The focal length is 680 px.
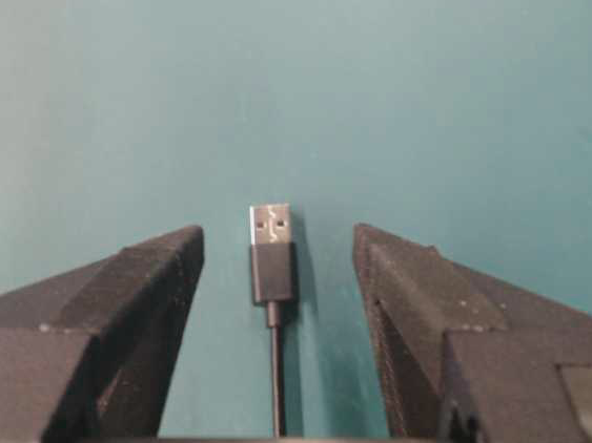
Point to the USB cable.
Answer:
[272,259]

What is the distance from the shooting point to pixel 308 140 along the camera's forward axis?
206 mm

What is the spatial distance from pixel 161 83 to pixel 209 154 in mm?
31

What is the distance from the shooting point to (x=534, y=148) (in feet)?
0.65

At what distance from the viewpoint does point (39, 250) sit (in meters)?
0.20

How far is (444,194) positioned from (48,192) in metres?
0.12

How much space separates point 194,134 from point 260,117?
0.069ft

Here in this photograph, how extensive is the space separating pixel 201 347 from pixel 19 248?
0.212ft

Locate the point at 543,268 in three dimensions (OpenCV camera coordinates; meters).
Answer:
(0.066, 0.012, 0.183)

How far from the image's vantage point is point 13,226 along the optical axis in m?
0.20

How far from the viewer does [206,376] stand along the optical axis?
0.18 metres

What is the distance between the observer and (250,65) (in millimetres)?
218

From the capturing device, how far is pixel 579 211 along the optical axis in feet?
0.62

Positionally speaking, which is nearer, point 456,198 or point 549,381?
point 549,381

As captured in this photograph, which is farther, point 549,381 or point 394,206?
point 394,206

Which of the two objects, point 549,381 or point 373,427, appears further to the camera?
point 373,427

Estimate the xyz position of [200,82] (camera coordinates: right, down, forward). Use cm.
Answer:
(-3.0, -4.4, 21.7)

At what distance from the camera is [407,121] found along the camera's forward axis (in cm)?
20.5
